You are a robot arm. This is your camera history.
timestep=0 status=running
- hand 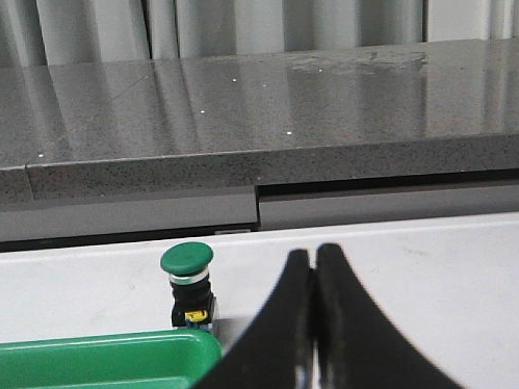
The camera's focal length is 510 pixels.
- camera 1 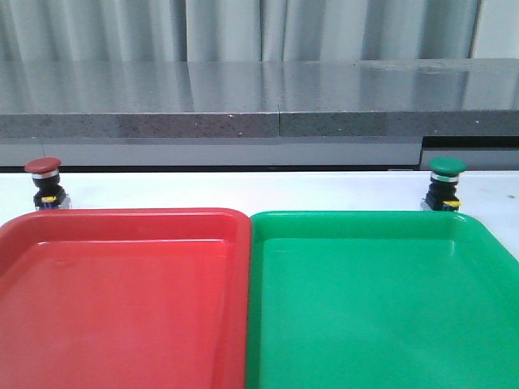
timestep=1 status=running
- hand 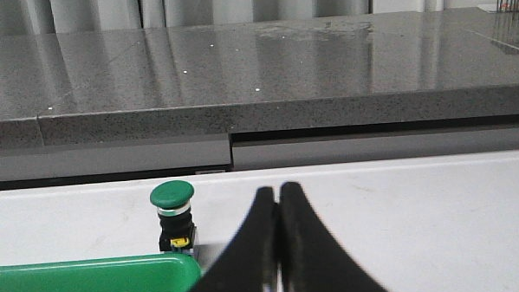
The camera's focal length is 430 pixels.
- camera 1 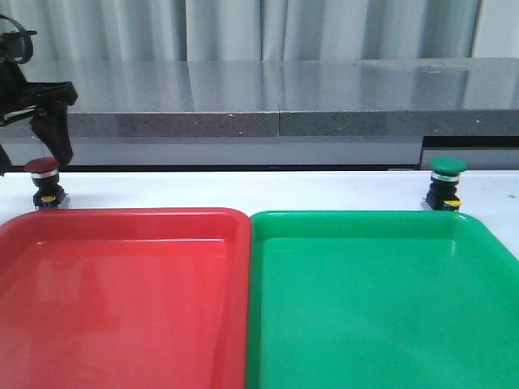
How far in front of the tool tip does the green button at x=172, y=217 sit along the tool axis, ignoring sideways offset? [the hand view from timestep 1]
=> 21.6 cm
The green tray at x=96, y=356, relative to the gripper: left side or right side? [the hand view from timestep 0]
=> left
